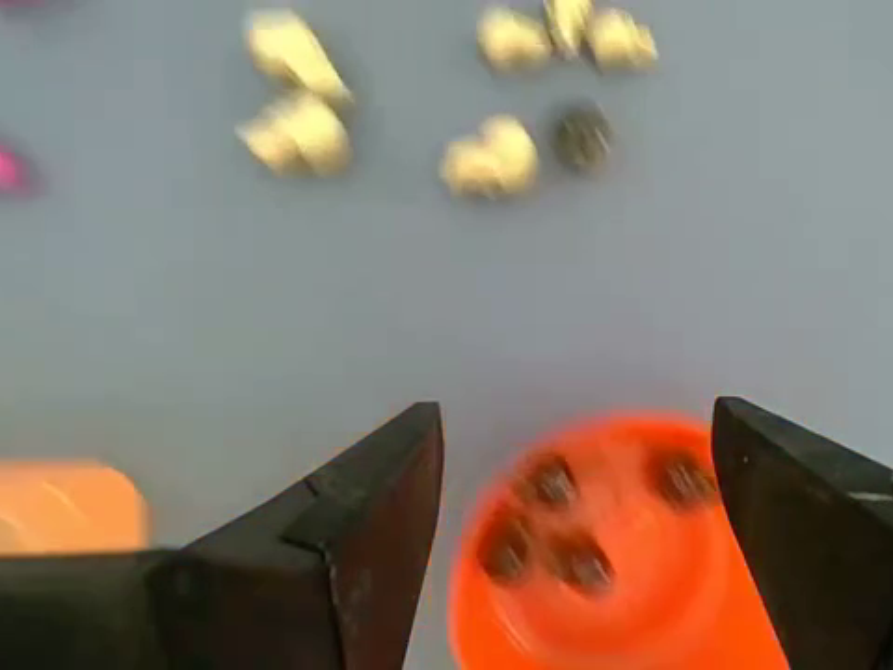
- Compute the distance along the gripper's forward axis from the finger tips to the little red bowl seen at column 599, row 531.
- Approx. 0.093m.
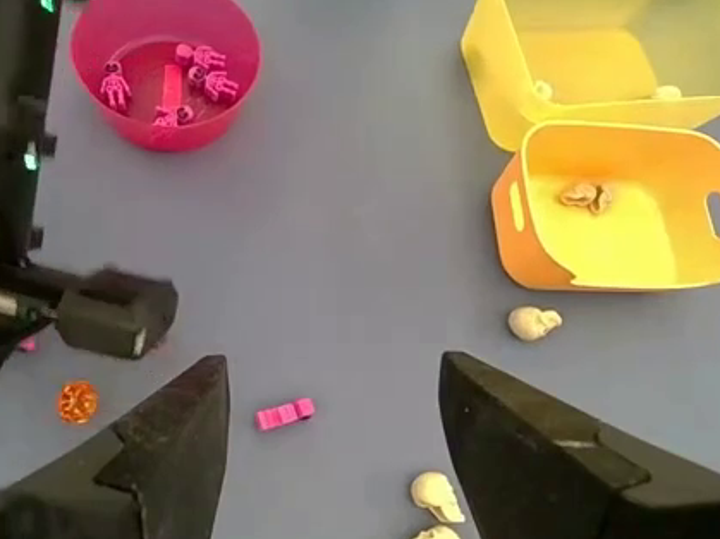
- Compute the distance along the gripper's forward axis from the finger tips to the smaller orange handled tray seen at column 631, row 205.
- Approx. 0.313m.
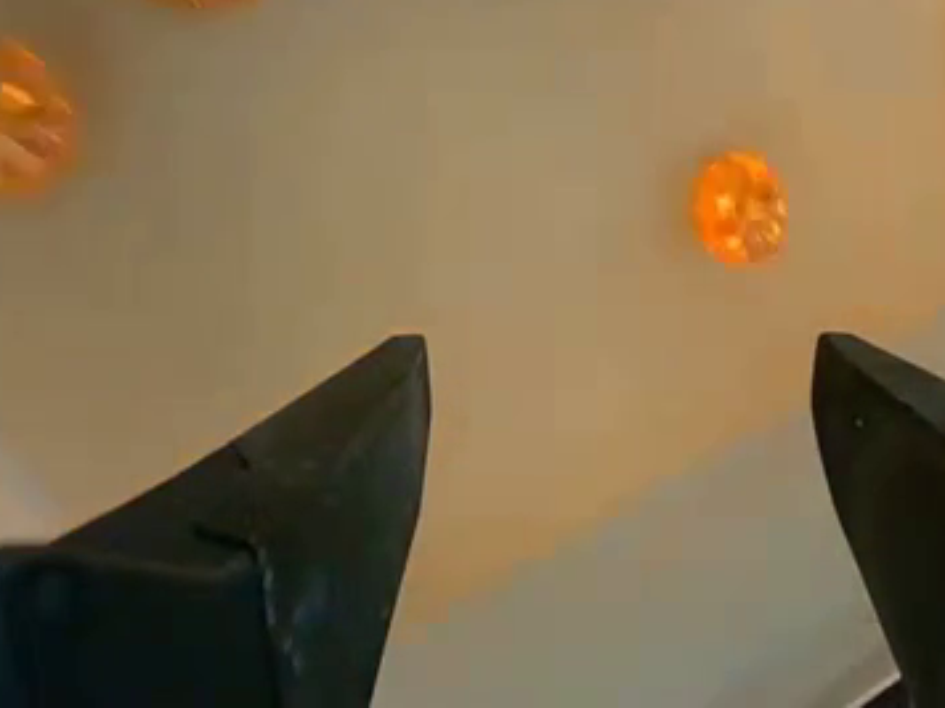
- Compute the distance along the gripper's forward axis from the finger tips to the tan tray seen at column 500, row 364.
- Approx. 0.069m.
